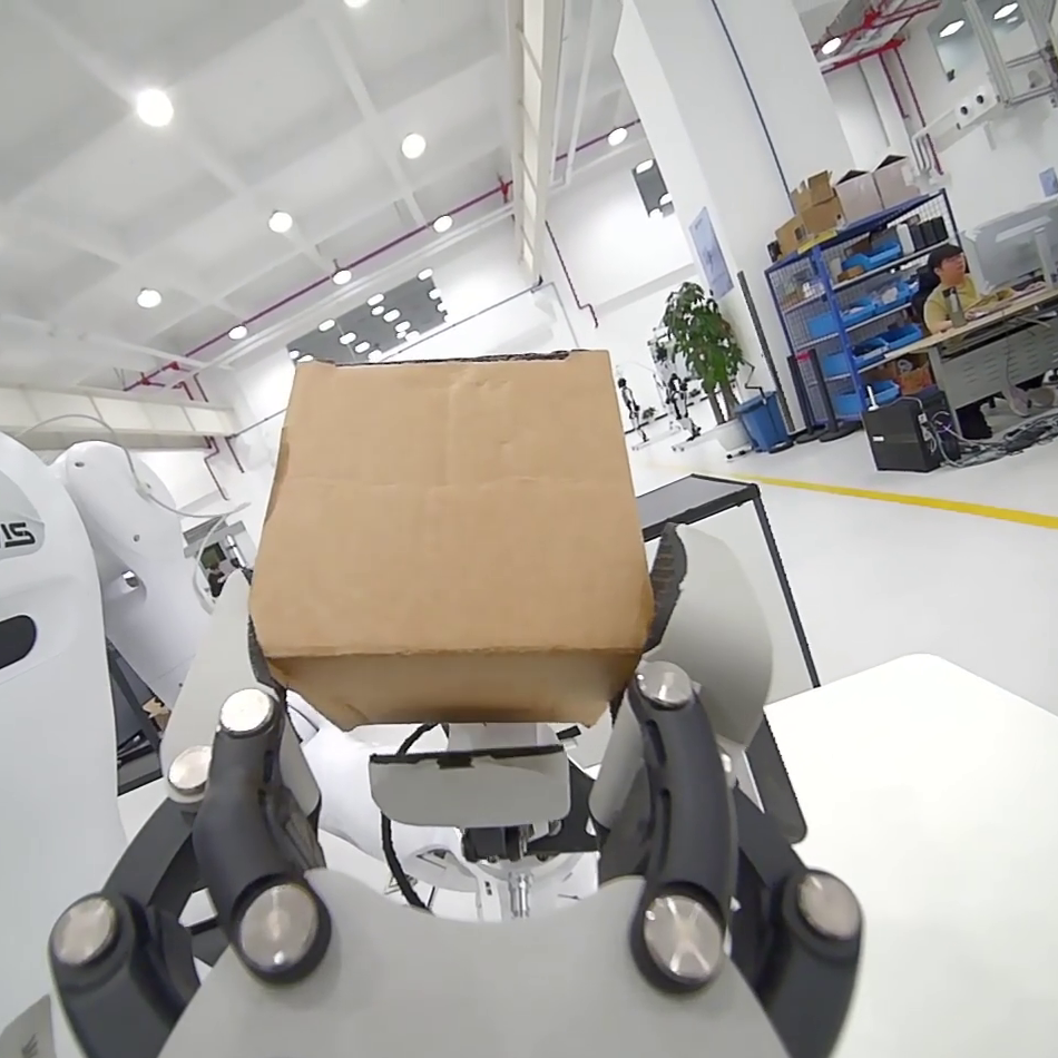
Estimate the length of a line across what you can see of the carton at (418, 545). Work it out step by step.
Actual size ≈ 7.3 cm
Edge pixels: (258, 554), (642, 534)
Apparent size = √((642 - 258)² + (554 - 534)²) = 385 px
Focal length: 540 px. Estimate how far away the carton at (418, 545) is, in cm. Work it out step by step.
Depth = focal length · actual size / apparent size = 540 · 7.3 / 385 = 10.2 cm
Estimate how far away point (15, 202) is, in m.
3.441
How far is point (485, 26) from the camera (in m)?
4.144
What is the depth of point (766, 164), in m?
4.031
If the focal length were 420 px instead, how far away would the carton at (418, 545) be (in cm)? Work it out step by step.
Depth = focal length · actual size / apparent size = 420 · 7.3 / 385 = 8.0 cm
